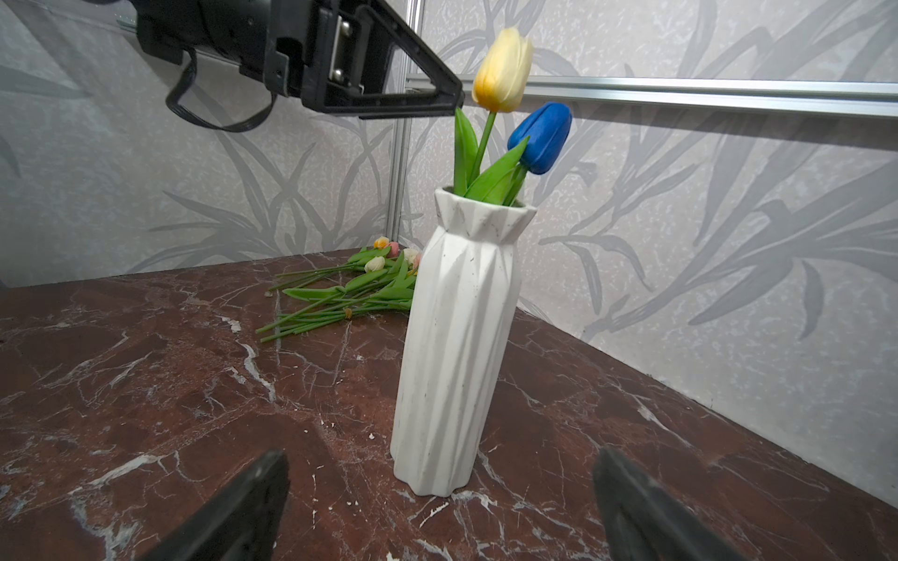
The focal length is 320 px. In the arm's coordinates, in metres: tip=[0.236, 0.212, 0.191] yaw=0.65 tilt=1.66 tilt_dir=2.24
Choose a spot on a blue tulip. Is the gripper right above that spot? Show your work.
Blue tulip: at (547, 125)
Going straight down, the gripper lands: below the picture
Gap right in the picture ≈ 0.055 m
Gap up in the picture ≈ 0.150 m
Picture right, in the arm's axes = (cos(yaw), sin(yaw)) = (cos(0.65), sin(0.65)) = (0.796, 0.605)
Picture up, in the arm's axes = (-sin(yaw), cos(yaw)) = (-0.605, 0.796)
Move = gap right × picture right + gap up × picture up = 0.055 × (0.796, 0.605) + 0.150 × (-0.605, 0.796) = (-0.047, 0.153) m
Target = tip + move = (0.236, 0.212) + (-0.047, 0.153) = (0.189, 0.365) m
Distance to move = √((-0.047)² + 0.153²) = 0.160 m
Lined up (within 0.02 m)? 0.160 ≥ 0.02, so no
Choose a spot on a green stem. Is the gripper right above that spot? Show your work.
Green stem: at (475, 174)
Going straight down, the gripper lands: below the picture
Gap right in the picture ≈ 0.016 m
Gap up in the picture ≈ 0.152 m
Picture right, in the arm's axes = (cos(yaw), sin(yaw)) = (cos(0.65), sin(0.65)) = (0.796, 0.605)
Picture up, in the arm's axes = (-sin(yaw), cos(yaw)) = (-0.605, 0.796)
Move = gap right × picture right + gap up × picture up = 0.016 × (0.796, 0.605) + 0.152 × (-0.605, 0.796) = (-0.079, 0.131) m
Target = tip + move = (0.236, 0.212) + (-0.079, 0.131) = (0.157, 0.343) m
Distance to move = √((-0.079)² + 0.131²) = 0.153 m
Lined up (within 0.02 m)? 0.153 ≥ 0.02, so no
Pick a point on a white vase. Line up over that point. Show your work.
White vase: at (469, 275)
Going straight down, the gripper lands: below the picture
Gap right in the picture ≈ 0.021 m
Gap up in the picture ≈ 0.125 m
Picture right, in the arm's axes = (cos(yaw), sin(yaw)) = (cos(0.65), sin(0.65)) = (0.796, 0.605)
Picture up, in the arm's axes = (-sin(yaw), cos(yaw)) = (-0.605, 0.796)
Move = gap right × picture right + gap up × picture up = 0.021 × (0.796, 0.605) + 0.125 × (-0.605, 0.796) = (-0.059, 0.112) m
Target = tip + move = (0.236, 0.212) + (-0.059, 0.112) = (0.177, 0.324) m
Distance to move = √((-0.059)² + 0.112²) = 0.127 m
Lined up before moving (within 0.02 m)? 0.127 ≥ 0.02, so no
